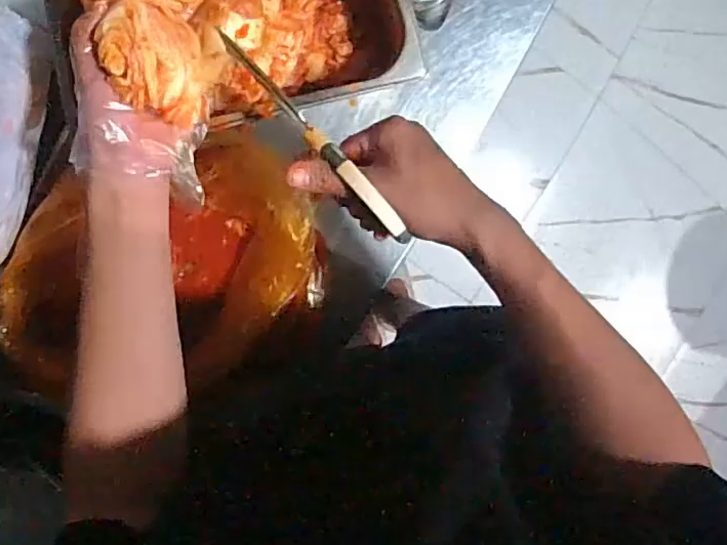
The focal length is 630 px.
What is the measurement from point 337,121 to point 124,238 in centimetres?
32.3

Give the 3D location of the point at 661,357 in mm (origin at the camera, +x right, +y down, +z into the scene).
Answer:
(819, 243, 1578)

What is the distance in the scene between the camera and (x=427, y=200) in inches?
16.09

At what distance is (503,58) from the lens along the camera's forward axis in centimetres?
66.0

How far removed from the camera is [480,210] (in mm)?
410

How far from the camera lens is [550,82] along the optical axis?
143.0cm

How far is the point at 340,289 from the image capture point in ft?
2.22

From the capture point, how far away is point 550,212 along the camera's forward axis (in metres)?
1.49

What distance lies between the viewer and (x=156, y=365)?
40.6cm

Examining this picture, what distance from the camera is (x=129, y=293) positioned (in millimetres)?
404

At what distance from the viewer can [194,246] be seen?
647mm

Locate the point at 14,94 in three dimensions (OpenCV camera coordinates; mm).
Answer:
(-329, -167, 519)

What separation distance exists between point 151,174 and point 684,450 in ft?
1.32

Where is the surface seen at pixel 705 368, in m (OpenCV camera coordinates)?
(0.980, 0.289, 1.595)
